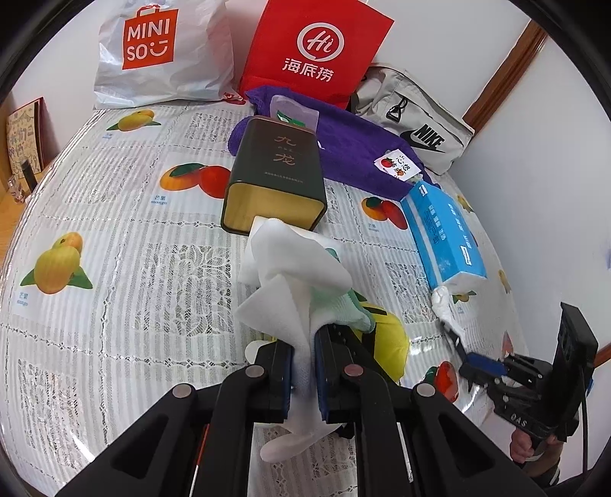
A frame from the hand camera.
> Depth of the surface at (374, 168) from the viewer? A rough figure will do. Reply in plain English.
The camera is 30 cm from the surface at (374, 168).
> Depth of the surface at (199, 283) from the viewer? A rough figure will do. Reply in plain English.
The camera is 17 cm from the surface at (199, 283).
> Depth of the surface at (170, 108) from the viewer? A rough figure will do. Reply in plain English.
The camera is 27 cm from the surface at (170, 108).
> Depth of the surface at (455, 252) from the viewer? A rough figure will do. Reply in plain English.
The camera is 24 cm from the surface at (455, 252).
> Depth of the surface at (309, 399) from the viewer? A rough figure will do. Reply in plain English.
The camera is 9 cm from the surface at (309, 399).
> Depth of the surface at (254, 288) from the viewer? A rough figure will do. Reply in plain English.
The camera is 19 cm from the surface at (254, 288).
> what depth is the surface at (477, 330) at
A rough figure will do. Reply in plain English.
Its depth is about 27 cm.
